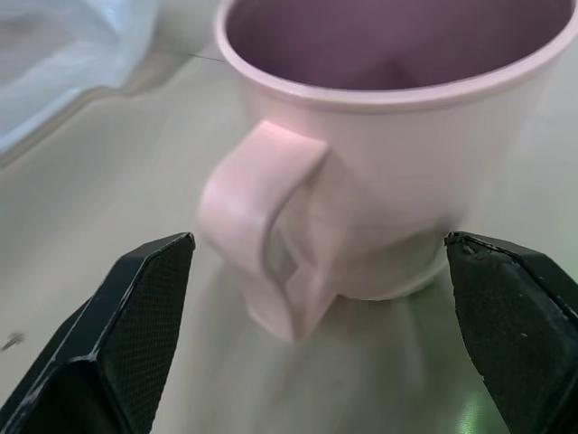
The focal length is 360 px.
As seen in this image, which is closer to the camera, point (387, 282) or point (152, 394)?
point (152, 394)

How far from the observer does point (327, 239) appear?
9.4 cm

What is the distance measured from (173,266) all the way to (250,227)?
0.93 inches

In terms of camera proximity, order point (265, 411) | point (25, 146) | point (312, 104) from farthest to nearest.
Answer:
point (25, 146), point (265, 411), point (312, 104)

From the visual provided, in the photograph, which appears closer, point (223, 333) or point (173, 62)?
point (223, 333)

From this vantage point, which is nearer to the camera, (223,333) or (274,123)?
(274,123)

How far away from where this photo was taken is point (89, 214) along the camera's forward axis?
0.176 meters

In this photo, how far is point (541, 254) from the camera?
73 millimetres

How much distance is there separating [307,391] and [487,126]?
8.9 centimetres

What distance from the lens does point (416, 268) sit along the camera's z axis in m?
0.111

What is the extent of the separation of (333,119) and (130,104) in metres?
0.207

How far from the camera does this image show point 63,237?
0.555 ft

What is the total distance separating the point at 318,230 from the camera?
0.299 ft

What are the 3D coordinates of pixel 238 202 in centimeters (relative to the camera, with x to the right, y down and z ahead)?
(-1.0, -0.3, 7.6)

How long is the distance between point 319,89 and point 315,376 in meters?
0.088

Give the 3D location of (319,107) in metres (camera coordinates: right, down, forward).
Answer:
(0.006, -0.020, 0.065)

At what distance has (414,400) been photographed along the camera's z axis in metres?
0.104

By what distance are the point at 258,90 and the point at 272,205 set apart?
24 mm

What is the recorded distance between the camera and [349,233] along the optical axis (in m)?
0.090

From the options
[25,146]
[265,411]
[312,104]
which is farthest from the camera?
[25,146]

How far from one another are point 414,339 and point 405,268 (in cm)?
2.4

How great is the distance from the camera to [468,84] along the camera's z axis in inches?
2.46

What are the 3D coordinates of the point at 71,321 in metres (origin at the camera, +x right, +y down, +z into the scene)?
(-0.037, 0.018, 0.061)
